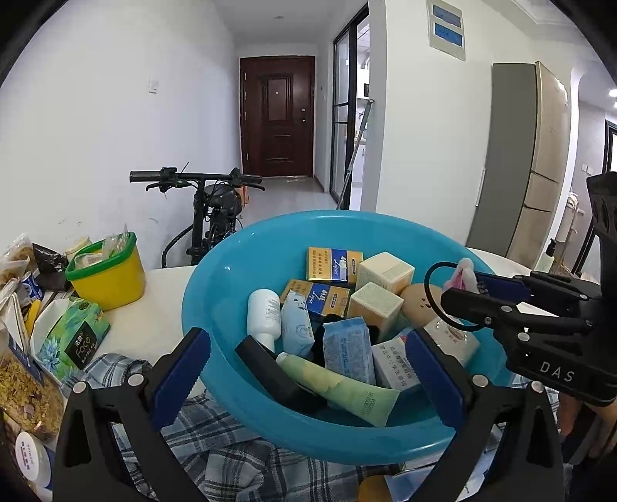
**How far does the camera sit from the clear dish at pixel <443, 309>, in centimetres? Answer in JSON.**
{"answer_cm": null}

**checking depth order, the blue plastic basin at pixel <216, 278> or the spot at pixel <302, 121> nearer the camera? Answer in JSON.**
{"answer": "blue plastic basin at pixel <216, 278>"}

**Depth reading at the spot at pixel <504, 227>, in centimetres? Answer in JSON.**
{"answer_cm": 128.5}

**From where the camera sits, does the spot at pixel <366, 319> lie nearer than the spot at pixel <355, 400>? Answer in JSON.**
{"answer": false}

**Estimate the distance between the camera and the bicycle at pixel <216, 208>. Report lengths in centimetres. Answer in JSON.**
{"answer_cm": 117.1}

**Point to the green tube, then give the depth in centimetres. Answer in JSON.**
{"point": [339, 386], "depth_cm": 17.2}

